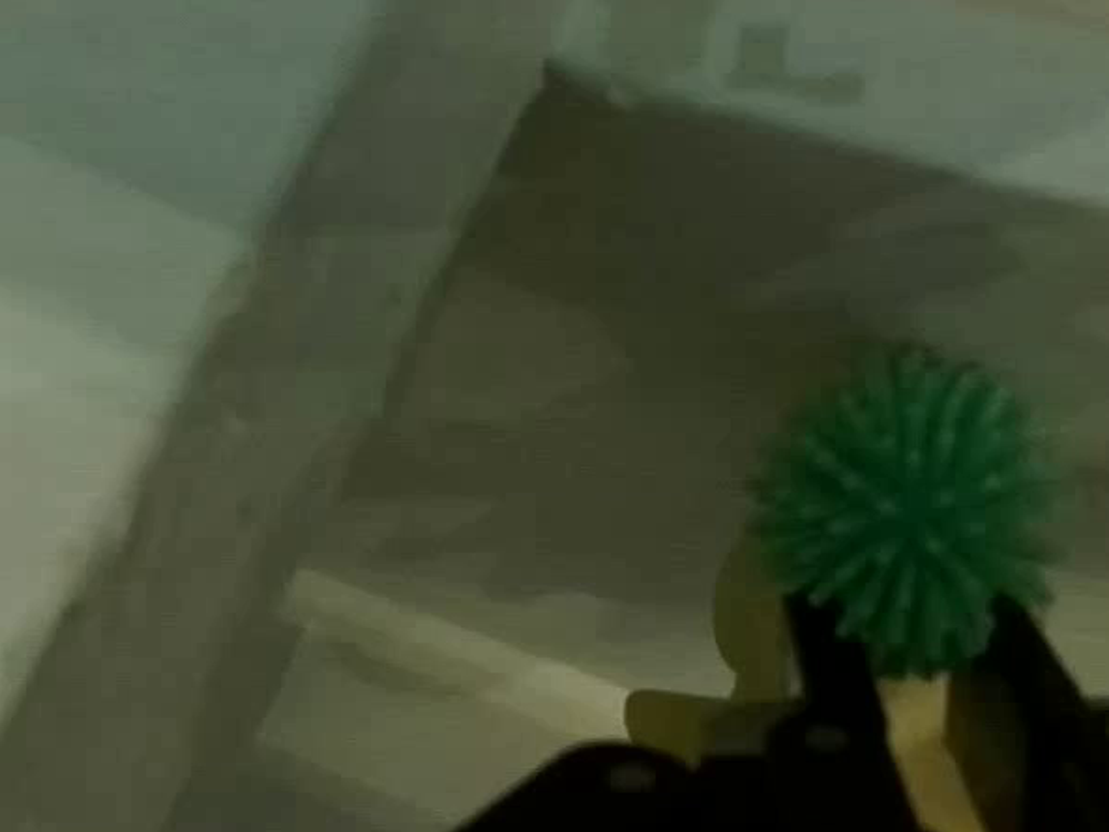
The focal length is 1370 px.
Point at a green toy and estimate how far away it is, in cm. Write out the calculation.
Position in the image: (909, 490)
Endpoints: (810, 598), (1031, 419)
Apparent size = √((1031 - 810)² + (598 - 419)²) = 284 px
Actual size ≈ 3.3 cm
Depth = focal length · actual size / apparent size = 1370 · 3.3 / 284 = 15.9 cm
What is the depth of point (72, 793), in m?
0.096
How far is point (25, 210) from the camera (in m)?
0.100
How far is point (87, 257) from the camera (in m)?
0.098
